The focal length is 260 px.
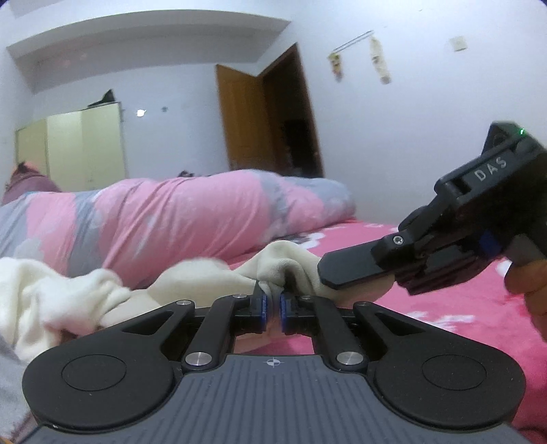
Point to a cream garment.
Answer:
(205, 277)

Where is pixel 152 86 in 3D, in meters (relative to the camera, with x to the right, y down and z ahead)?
(-1.347, -1.459, 2.232)

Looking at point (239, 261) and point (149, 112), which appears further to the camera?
point (149, 112)

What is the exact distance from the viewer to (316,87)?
2086 millimetres

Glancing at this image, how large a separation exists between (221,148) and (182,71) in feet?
3.47

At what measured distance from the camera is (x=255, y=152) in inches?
106.44

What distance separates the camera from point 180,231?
66.9cm

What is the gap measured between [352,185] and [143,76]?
2.45 m

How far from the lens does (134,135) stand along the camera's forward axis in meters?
2.20

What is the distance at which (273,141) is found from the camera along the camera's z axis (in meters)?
2.90

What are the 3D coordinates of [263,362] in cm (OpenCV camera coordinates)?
(-0.4, 3.8, 6.1)

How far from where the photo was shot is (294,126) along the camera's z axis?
102.33 inches

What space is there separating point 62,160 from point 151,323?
2.35m

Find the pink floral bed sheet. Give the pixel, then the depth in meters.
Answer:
[444, 307], 0.345 meters

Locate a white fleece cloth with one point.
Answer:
(44, 294)

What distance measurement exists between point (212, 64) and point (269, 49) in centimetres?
70.2

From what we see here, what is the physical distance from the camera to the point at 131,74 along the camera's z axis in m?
2.08

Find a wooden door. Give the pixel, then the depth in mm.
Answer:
(270, 116), 2860 mm

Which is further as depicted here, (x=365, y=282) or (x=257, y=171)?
(x=257, y=171)

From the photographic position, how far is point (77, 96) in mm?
1790

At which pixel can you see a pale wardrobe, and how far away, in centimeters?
(79, 147), 161.2 centimeters
